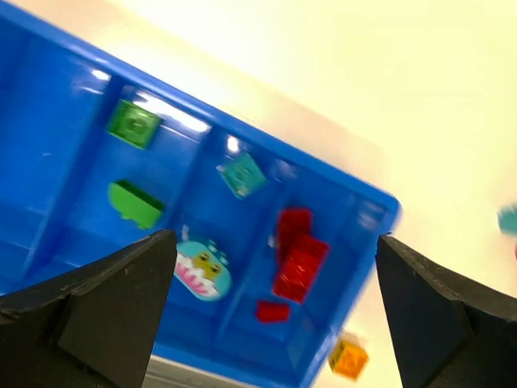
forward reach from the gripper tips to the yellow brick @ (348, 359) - 4.1 cm
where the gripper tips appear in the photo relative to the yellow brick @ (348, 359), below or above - above
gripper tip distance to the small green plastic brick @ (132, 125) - 22.8 cm
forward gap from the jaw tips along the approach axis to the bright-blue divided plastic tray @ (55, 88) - 19.5 cm
